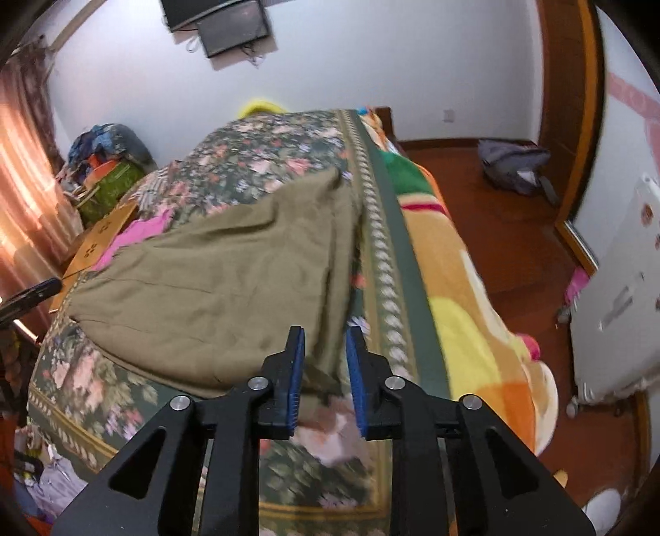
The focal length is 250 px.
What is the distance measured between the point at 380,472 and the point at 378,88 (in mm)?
1732

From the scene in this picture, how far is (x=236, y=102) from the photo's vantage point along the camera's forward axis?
1267 millimetres

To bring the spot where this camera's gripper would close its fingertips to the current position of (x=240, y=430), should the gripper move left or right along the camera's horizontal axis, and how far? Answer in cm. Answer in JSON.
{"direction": "left", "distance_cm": 2.3}

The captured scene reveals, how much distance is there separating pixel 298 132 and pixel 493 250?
877 millimetres

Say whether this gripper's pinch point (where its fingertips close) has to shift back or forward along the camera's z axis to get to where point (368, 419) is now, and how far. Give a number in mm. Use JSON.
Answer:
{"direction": "back", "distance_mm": 65}

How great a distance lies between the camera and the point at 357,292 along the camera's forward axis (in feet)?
0.862

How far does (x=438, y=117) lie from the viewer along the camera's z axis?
1379mm

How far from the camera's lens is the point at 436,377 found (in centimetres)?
17.7

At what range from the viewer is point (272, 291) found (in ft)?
0.761

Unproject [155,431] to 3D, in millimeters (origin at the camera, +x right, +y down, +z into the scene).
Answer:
(-47, 45, 50)

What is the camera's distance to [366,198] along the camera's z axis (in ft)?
1.203

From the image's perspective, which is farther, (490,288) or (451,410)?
(490,288)

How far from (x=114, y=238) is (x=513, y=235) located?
1.614 meters

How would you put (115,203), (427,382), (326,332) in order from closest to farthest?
(427,382)
(326,332)
(115,203)

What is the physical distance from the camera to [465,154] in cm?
142.5

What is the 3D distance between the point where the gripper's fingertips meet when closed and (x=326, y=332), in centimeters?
7.8

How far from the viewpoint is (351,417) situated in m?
0.159

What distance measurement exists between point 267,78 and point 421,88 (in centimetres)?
96.7

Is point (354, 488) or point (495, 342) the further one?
point (495, 342)

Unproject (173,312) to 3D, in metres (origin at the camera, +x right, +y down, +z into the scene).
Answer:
(-0.140, 0.037, 0.208)

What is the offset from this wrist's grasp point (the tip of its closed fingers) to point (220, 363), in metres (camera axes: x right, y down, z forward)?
(-0.075, 0.028, 0.034)

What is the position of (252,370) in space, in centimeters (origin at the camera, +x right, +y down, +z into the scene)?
(-4.8, 6.6, 16.0)

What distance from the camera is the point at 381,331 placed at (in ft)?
0.728

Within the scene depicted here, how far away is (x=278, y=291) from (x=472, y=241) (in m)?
0.993

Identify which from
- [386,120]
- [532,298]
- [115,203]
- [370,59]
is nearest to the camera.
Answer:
[532,298]

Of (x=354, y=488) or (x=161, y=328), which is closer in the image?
(x=354, y=488)

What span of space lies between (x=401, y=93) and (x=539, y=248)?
1.219m
